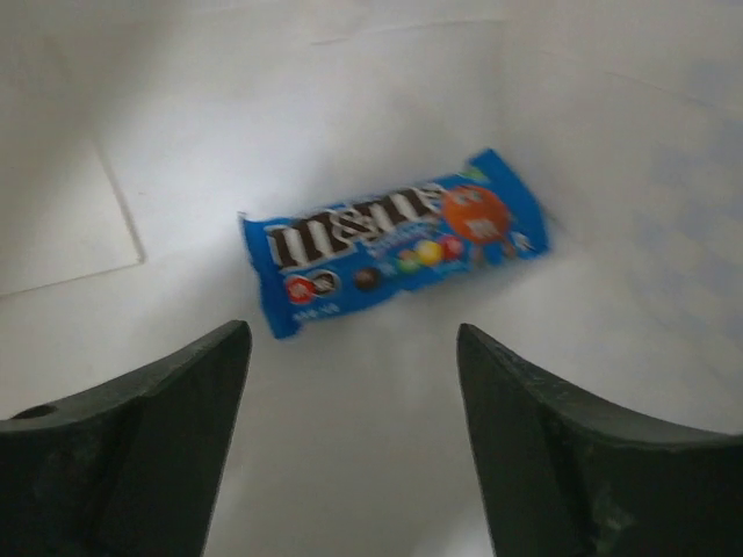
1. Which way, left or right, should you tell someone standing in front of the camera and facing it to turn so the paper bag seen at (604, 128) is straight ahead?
left
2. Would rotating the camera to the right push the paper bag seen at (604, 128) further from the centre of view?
no
